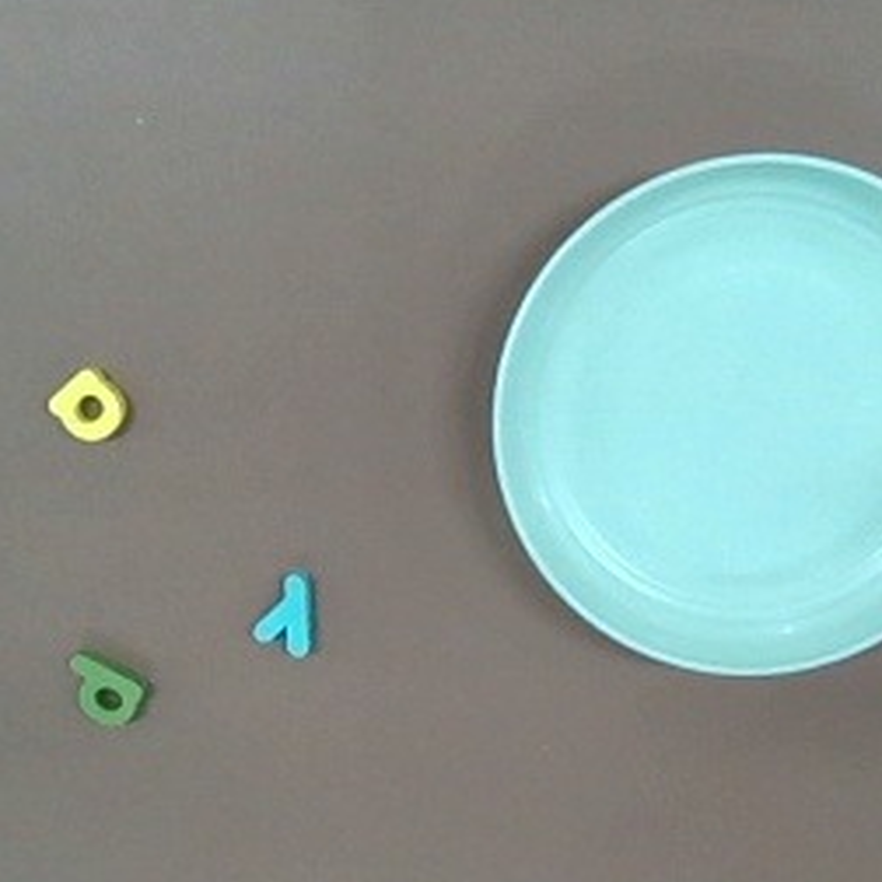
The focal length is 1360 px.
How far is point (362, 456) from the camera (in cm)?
54.1
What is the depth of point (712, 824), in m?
0.585
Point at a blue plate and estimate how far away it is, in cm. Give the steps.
Pixel: (757, 372)
Endpoints: (757, 155), (757, 673)
Apparent size = 673 - 155 = 518 px
Physical size ≈ 19.8 cm
Depth = focal length × physical size / apparent size = 1360 × 19.8 / 518 = 52.0 cm
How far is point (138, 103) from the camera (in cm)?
50.4
